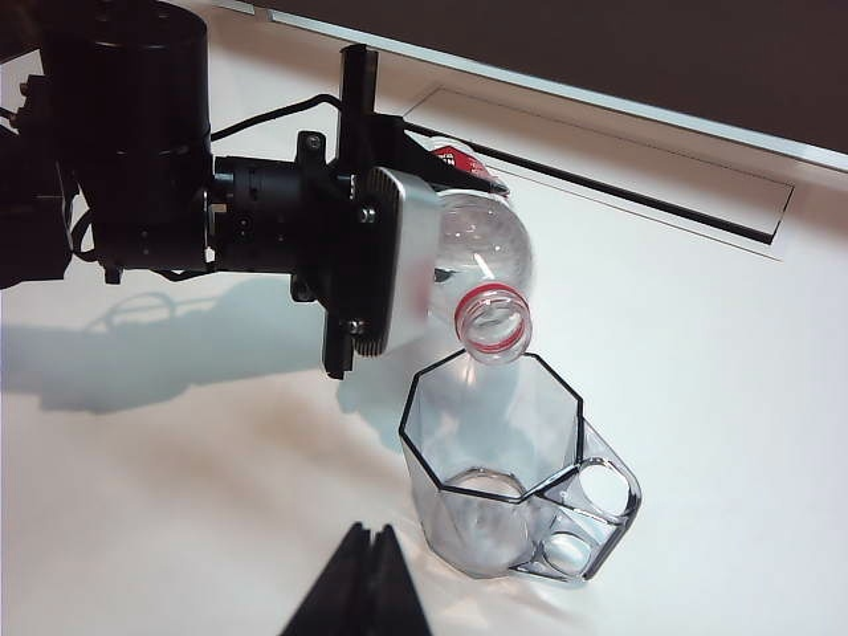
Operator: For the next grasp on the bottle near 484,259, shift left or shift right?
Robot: right
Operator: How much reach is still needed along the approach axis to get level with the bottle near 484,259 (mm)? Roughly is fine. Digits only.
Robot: 187
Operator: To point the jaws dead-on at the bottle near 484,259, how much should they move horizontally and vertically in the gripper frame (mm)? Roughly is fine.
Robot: right: 29, down: 40
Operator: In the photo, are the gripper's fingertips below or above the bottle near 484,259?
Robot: below
